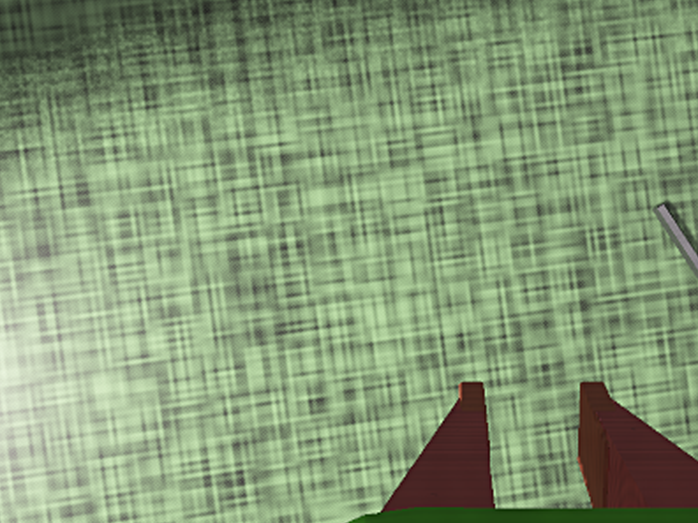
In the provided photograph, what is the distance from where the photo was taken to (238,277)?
35.5 cm

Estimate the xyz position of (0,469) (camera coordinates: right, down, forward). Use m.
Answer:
(-0.154, 0.092, 0.366)

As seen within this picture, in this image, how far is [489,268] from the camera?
1.147 feet

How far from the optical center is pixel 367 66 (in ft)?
1.13

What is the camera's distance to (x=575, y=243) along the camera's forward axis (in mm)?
347

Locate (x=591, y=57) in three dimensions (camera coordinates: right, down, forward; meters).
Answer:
(0.116, -0.098, 0.340)

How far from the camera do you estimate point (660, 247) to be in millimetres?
345

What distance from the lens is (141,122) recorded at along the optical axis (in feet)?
1.15

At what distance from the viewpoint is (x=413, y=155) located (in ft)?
1.14

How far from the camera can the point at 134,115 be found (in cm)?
35.2

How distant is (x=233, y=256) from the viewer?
13.95 inches
